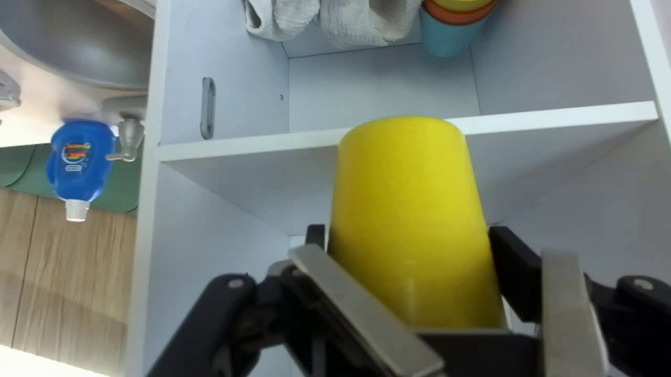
Suppose a caption reads 'the yellow cup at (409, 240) appears on the right side of the blue bottle at (82, 140)'. Is the caption in error? Answer: No.
If the camera pans right, does the blue bottle at (82, 140) leave the frame later or earlier than whatever is at the centre right now? Answer: Earlier.
